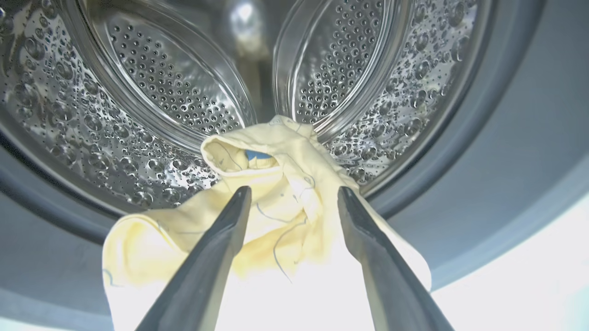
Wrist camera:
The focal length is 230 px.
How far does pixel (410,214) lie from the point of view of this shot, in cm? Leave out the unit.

18.5

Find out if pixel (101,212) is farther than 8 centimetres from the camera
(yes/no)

Yes.

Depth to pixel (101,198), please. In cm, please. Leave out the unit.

18.6

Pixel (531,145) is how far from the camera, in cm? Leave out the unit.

11.6

